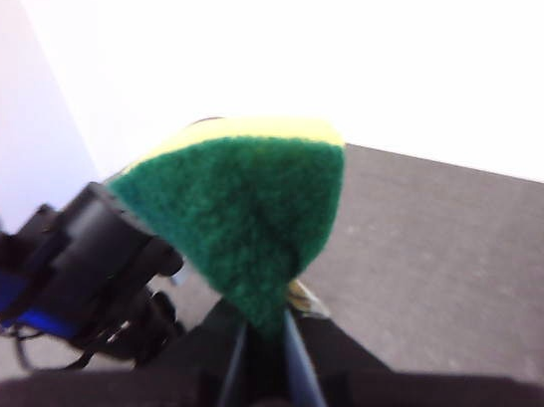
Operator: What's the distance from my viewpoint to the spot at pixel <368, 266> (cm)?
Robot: 61.2 cm
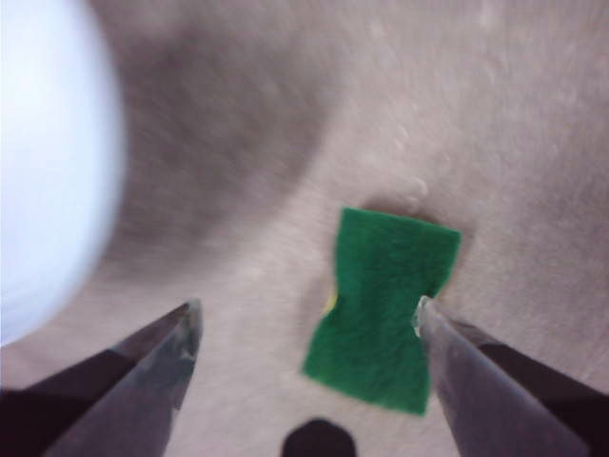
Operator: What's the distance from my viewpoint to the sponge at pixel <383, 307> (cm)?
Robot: 23.3 cm
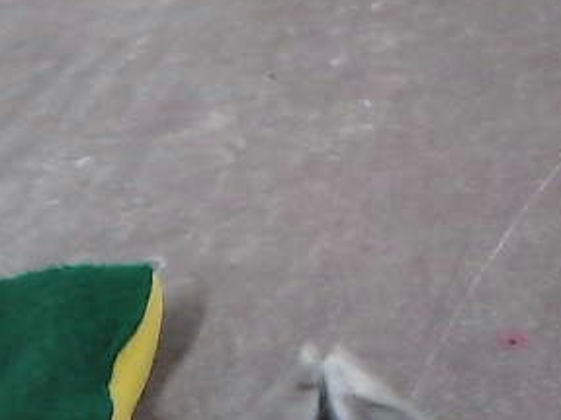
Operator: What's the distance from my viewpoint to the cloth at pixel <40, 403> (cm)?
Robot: 27.9 cm
